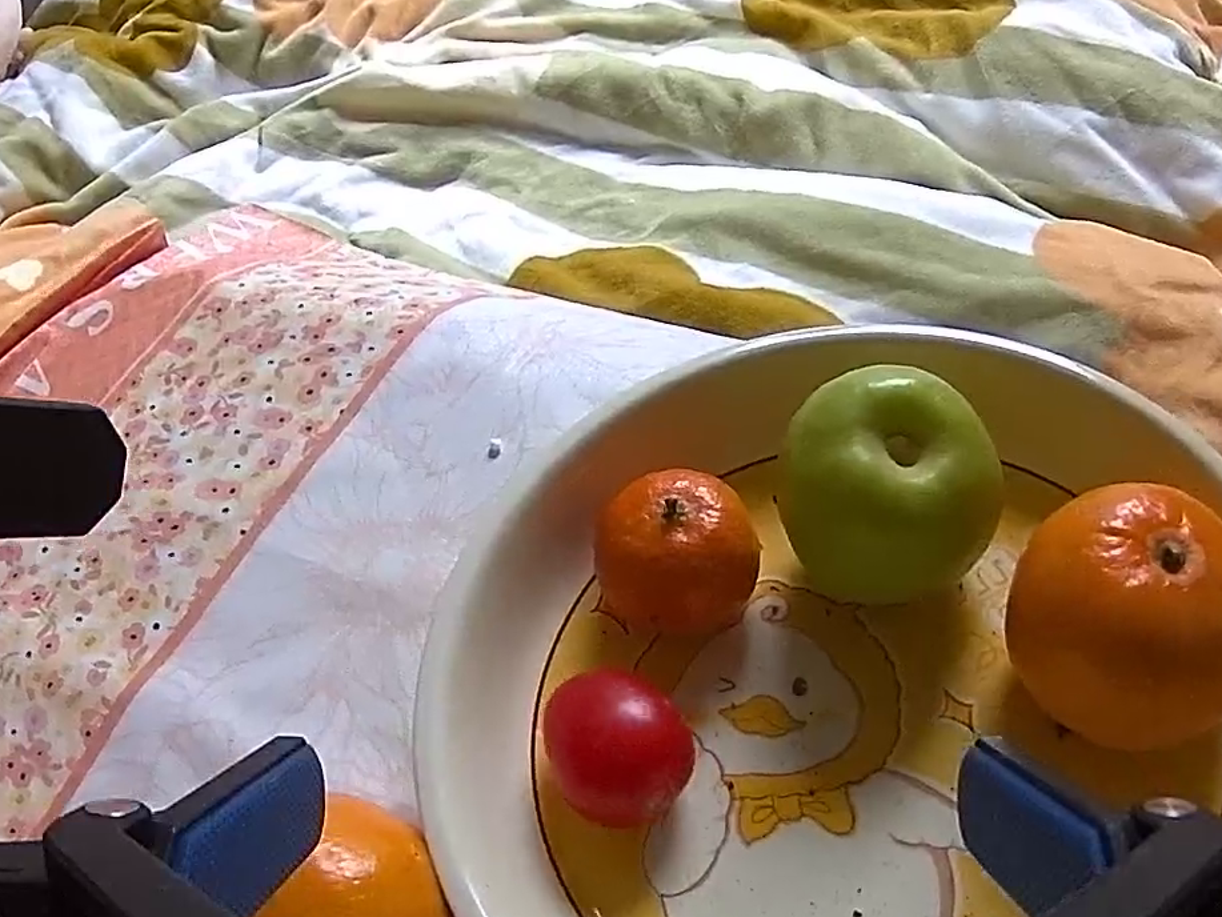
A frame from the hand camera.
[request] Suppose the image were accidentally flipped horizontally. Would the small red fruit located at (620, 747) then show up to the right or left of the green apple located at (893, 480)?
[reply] right
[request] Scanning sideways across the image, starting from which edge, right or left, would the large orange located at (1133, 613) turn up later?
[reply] left
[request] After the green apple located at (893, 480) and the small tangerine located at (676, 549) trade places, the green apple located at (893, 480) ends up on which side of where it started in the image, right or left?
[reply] left
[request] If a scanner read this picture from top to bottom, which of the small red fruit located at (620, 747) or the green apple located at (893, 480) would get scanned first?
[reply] the green apple
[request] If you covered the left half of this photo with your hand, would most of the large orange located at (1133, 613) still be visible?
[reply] yes
